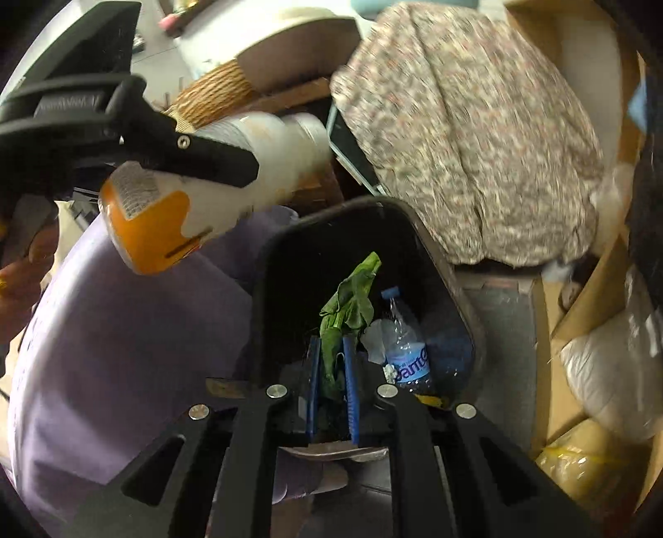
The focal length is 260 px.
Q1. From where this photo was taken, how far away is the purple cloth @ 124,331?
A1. 124 mm.

